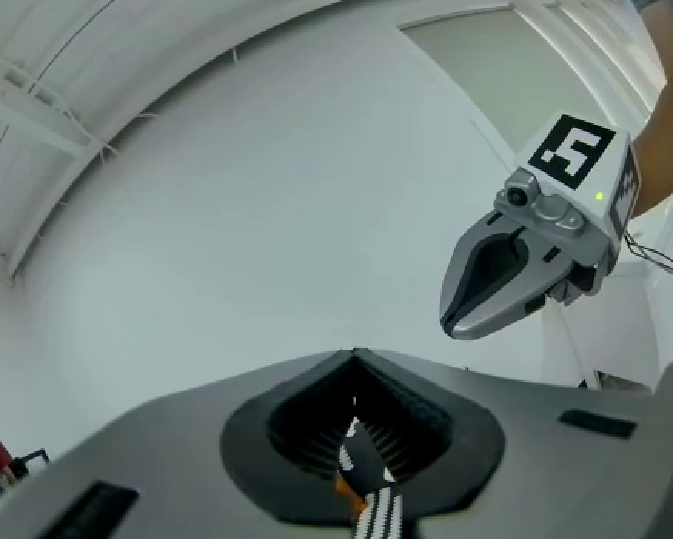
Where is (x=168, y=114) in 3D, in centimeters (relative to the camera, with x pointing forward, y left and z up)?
(102.8, 103.2, 88.9)

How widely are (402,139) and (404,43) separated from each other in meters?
0.705

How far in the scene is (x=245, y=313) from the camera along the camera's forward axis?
97.3 cm

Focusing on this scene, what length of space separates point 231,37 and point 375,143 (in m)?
1.077

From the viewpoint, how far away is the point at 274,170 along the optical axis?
3.156 feet

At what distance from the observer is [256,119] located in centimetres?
97.6

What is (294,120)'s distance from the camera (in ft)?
3.142

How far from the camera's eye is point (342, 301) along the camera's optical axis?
3.042ft

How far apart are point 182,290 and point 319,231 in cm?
71.6

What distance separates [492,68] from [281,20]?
4.438 feet

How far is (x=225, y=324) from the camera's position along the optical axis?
98.8 cm

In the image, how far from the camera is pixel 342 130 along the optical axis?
935 millimetres

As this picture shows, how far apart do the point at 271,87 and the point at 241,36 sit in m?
0.423

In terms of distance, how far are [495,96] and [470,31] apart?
684 millimetres

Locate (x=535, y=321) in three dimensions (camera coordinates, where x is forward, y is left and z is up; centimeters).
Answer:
(81.9, -84.4, -25.3)

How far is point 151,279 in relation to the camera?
3.358 ft

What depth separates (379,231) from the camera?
913 mm

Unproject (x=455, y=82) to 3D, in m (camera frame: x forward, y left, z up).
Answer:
(0.888, -0.630, 0.963)
